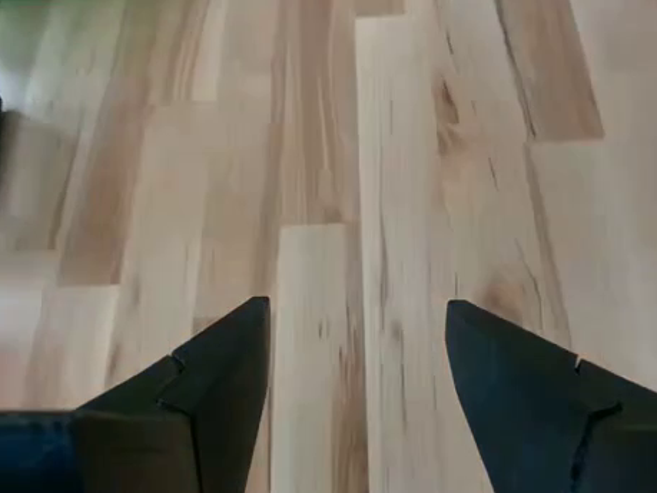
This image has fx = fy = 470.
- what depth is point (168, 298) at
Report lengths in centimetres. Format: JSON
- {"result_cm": 24.5}
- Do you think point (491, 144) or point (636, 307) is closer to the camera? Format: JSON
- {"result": "point (636, 307)"}
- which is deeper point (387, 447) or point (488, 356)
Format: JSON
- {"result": "point (387, 447)"}
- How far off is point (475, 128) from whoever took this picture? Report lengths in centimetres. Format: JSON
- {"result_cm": 26.2}
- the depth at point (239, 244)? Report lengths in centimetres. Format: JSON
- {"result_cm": 25.2}
